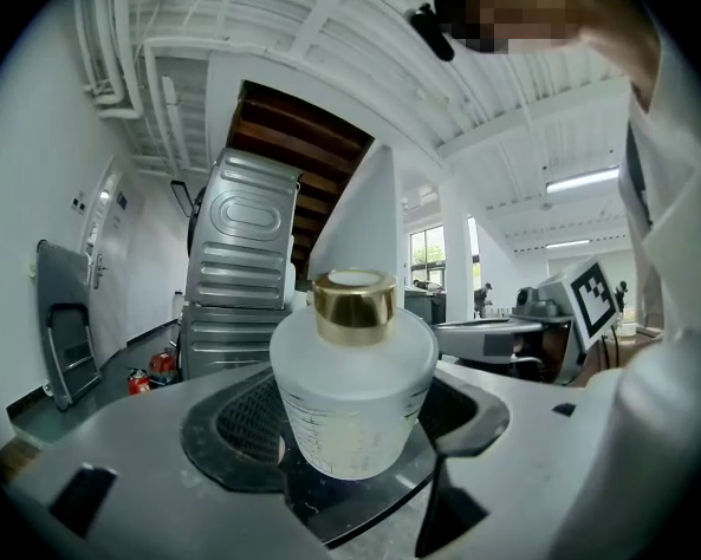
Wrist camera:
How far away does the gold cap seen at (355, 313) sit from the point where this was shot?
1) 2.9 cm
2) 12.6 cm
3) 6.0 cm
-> 3
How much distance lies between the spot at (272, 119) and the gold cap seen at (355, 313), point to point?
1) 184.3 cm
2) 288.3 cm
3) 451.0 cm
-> 1
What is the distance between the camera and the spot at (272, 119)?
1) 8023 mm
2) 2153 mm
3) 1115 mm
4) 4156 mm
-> 3
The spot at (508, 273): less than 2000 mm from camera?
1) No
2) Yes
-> 1
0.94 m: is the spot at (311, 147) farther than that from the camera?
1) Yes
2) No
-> 1
